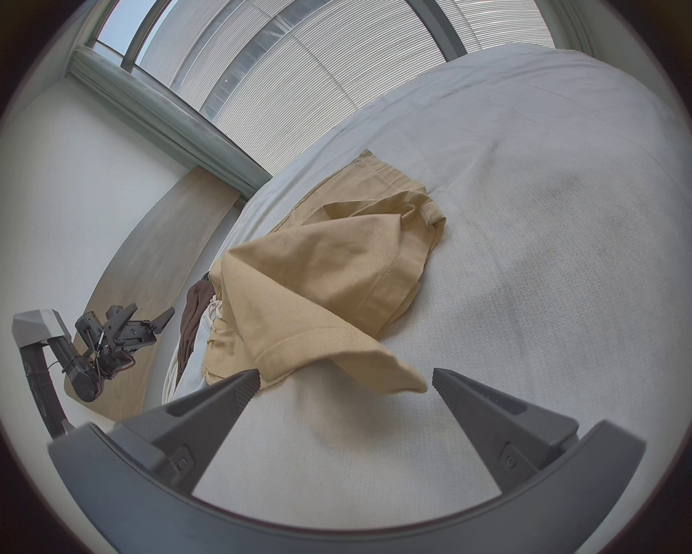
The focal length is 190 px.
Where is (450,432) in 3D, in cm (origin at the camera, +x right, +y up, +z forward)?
(5.7, -8.4, 7.4)

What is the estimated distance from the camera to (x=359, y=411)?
113 mm

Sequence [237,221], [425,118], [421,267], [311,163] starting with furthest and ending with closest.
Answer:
1. [237,221]
2. [311,163]
3. [425,118]
4. [421,267]

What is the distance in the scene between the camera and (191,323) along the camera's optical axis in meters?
0.395

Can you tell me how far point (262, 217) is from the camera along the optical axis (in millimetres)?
558

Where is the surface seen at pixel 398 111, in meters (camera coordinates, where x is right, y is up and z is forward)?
(0.132, 0.407, 0.352)

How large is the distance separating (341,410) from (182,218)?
1.270 metres

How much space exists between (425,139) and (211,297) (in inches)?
21.57

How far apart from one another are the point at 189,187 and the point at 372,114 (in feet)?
3.849

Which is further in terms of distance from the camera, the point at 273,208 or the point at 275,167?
the point at 275,167

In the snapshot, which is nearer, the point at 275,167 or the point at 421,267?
the point at 421,267

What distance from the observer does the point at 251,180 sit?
3.620ft

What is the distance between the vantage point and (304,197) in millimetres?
374

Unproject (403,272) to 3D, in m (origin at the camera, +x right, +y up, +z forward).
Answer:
(0.040, 0.003, 0.123)

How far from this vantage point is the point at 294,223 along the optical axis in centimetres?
33.5

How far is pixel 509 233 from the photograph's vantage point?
10.0cm

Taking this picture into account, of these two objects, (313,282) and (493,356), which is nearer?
(493,356)

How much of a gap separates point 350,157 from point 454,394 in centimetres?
41.8

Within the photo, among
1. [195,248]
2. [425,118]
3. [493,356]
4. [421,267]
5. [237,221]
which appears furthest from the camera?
[237,221]

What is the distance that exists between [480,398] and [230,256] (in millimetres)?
169

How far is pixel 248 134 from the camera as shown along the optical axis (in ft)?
3.091

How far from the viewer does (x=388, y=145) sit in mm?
276

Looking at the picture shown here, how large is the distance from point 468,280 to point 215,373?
0.365 metres
